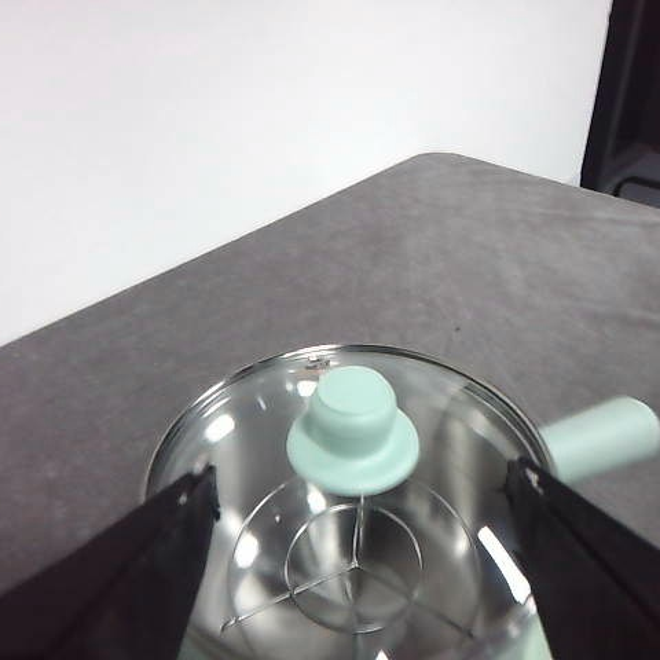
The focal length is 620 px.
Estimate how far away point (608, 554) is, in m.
0.083
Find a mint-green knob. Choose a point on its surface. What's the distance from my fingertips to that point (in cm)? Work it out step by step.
Where the fingertips would meet: pixel (367, 480), depth ≈ 12.3 cm
Mint-green knob: pixel (354, 446), depth ≈ 21.8 cm
Ahead = object depth - fingertip depth = 21.8 - 12.3 = 9.5 cm
Right of the fingertips ≈ -0.4 cm
Down from the fingertips ≈ 1.1 cm
Distance = √(ahead² + right² + down²) = √(9.5² + (-0.4)² + 1.1²) = 9.6 cm
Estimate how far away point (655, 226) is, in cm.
74.0
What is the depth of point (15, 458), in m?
0.442
